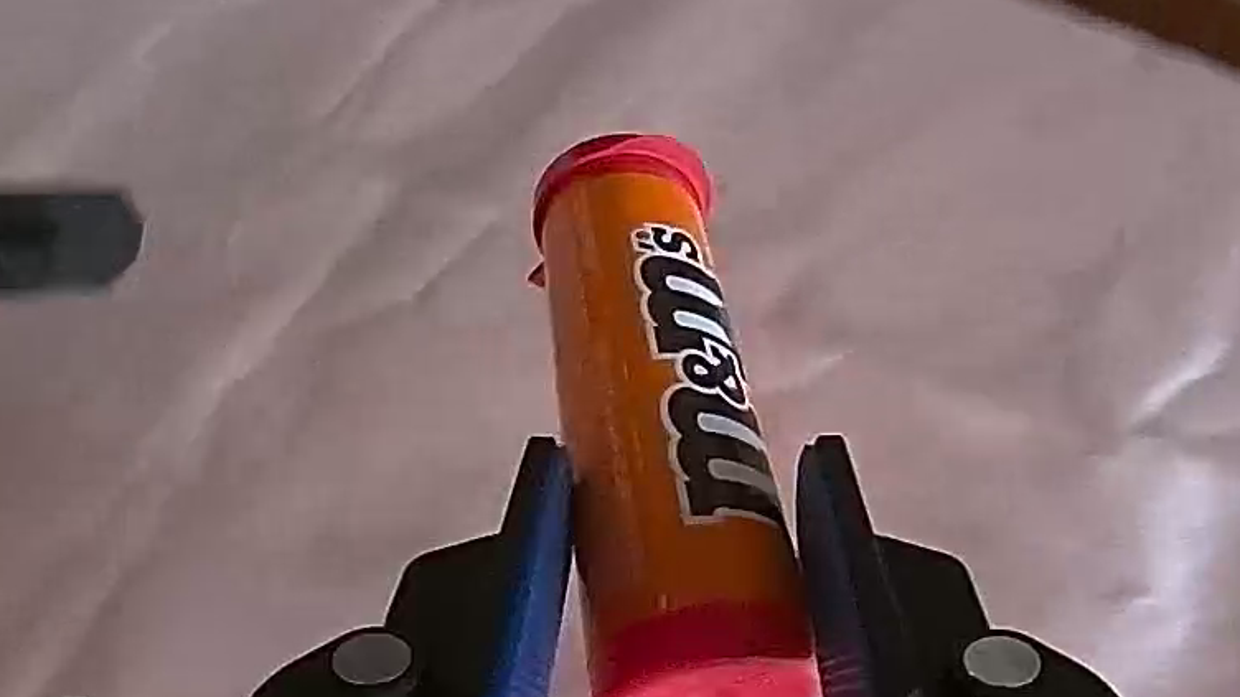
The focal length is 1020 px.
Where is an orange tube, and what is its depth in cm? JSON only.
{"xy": [676, 427], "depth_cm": 11.2}
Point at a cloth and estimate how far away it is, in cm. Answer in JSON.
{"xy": [1171, 294], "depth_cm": 23.6}
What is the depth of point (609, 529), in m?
0.105
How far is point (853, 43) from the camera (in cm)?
30.2
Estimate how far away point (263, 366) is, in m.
0.220
